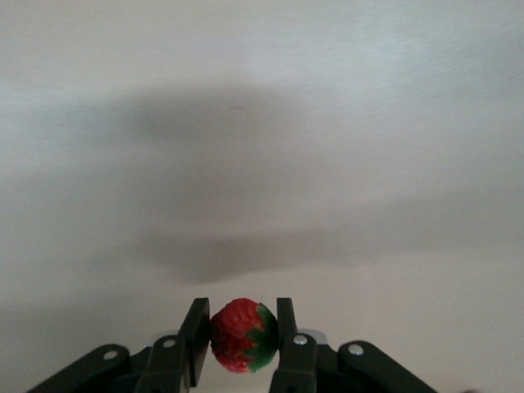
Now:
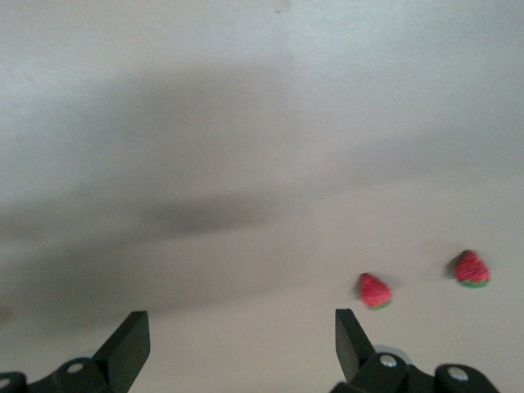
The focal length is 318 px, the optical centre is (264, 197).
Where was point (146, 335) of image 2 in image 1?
on the gripper
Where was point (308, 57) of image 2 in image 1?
[277, 159]
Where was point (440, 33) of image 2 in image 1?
[440, 142]
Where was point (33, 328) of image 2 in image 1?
out of view
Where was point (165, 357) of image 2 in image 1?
out of view
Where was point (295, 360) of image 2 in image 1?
out of view
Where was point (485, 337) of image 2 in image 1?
out of view
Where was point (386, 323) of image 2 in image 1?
out of view
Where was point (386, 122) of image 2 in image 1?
[372, 237]
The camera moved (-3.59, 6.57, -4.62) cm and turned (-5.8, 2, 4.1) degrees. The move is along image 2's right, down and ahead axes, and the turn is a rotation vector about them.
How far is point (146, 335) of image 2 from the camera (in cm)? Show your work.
Same point in image 1: it moves with the camera, so can't triangulate
Estimated depth ~ 14.8 cm
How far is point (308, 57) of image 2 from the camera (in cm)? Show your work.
Same point in image 1: (277, 159)
Lens distortion: small
Without the rotation = (277, 159) rotated by (5.8, -2, -4.1) degrees = (262, 125)
Parallax in y = 125 - 57 = 68 px
Pixels from centre = 125 - 197 = -72 px
Depth = (focal length * move down - pixels from centre * move ahead) / parallax = (318 * 6.57 - (-72) * (-4.62)) / 68 = (2089.26 - 332.64) / 68 = 1756.62 / 68 = 25.8 cm
